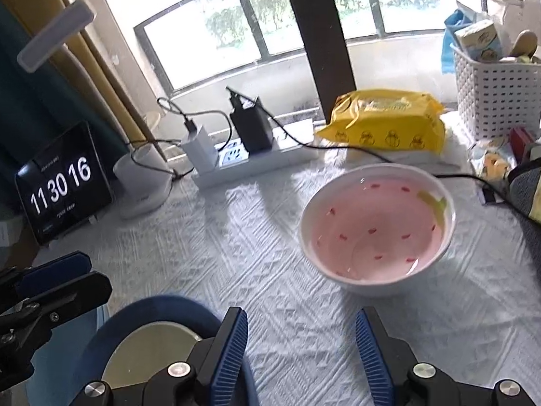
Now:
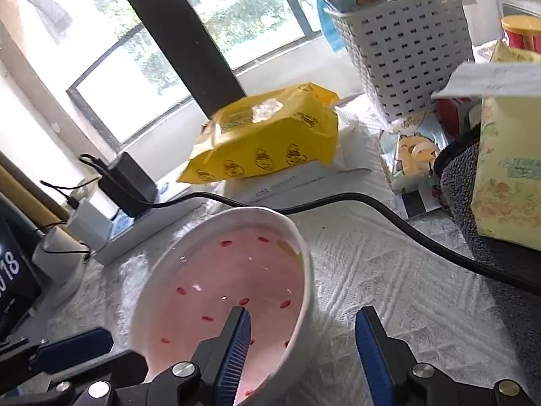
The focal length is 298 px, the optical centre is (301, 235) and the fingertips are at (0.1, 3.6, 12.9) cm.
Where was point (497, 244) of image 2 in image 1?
[538, 225]
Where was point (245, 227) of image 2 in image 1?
[395, 178]
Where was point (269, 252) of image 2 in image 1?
[406, 199]
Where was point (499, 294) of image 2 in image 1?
[535, 254]
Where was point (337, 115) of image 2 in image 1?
[443, 123]
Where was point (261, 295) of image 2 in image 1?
[388, 228]
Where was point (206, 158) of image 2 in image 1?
[349, 124]
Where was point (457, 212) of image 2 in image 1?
[518, 203]
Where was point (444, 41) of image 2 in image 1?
[527, 98]
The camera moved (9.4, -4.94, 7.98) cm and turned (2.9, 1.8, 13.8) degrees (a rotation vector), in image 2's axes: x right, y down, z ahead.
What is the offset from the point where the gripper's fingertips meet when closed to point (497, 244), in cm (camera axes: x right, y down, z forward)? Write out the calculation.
In image 1: (538, 225)
Lens distortion: too large to triangulate
Estimated depth ≈ 12.0 cm
Right of the camera ≈ 9.4 cm
Down from the camera ≈ 0.4 cm
Offset = (right, down, depth) − fingertips = (9.4, 0.4, 12.0) − (0.1, 3.6, 12.9) = (9.3, -3.2, -0.9) cm
Is that point where the fingertips would close? no
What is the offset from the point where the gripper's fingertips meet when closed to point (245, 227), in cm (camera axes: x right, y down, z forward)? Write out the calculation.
In image 1: (395, 178)
Lens distortion: small
With the camera's turn undone = (395, 178) rotated by (-2.9, -1.8, -13.8) degrees = (370, 175)
Shift in x = 370 − 245 = 125 px
Pixels from centre = 370 − 301 = 69 px
Depth = (focal length × move right − pixels from centre × move ahead) / shift = (298 × 9.4 − 69 × 7.98) / 125 = (2801.2 − 550.62) / 125 = 2250.58 / 125 = 18.0 cm
Right of the camera = (x − centre x) × depth / focal length = (245 − 301) × 18.0 / 298 = -3.4 cm
Down from the camera = (y − centre y) × depth / focal length = (227 − 235) × 18.0 / 298 = -0.5 cm
Offset = (right, down, depth) − fingertips = (-3.4, -0.5, 18.0) − (0.1, 3.6, 12.9) = (-3.5, -4.1, 5.1) cm
Is that point where the fingertips would close? no
